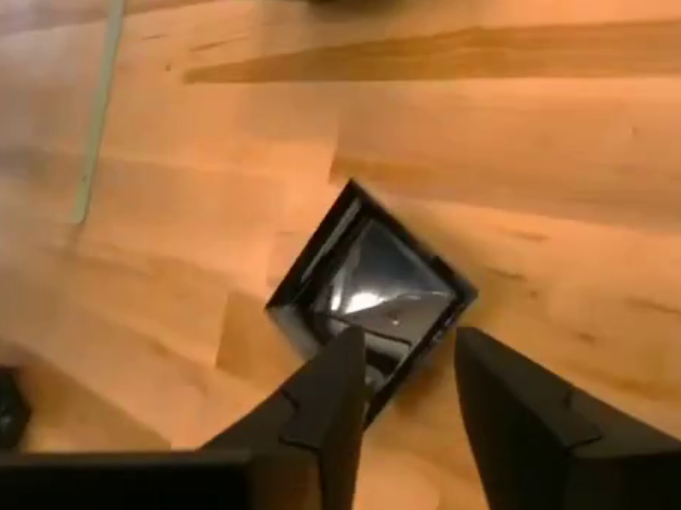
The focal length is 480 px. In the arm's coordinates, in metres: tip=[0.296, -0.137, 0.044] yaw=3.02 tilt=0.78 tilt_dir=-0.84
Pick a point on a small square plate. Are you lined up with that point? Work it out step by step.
Small square plate: pixel (369, 292)
Going straight down, the gripper lands at: (507, 340)
Gap right in the image ≈ -0.049 m
Gap up in the image ≈ 0.017 m
Image right, in the arm's axes = (cos(yaw), sin(yaw)) = (cos(3.02), sin(3.02)) = (-0.993, 0.121)
Image up, in the arm's axes = (-sin(yaw), cos(yaw)) = (-0.121, -0.993)
Move = gap right × image right + gap up × image up = -0.049 × (-0.993, 0.121) + 0.017 × (-0.121, -0.993) = (0.047, -0.023) m
New position = tip + move = (0.296, -0.137) + (0.047, -0.023) = (0.343, -0.160) m
Length of the move = √(0.047² + (-0.023)²) = 0.052 m
Lined up (within 0.02 m)? 0.052 ≥ 0.02, so no
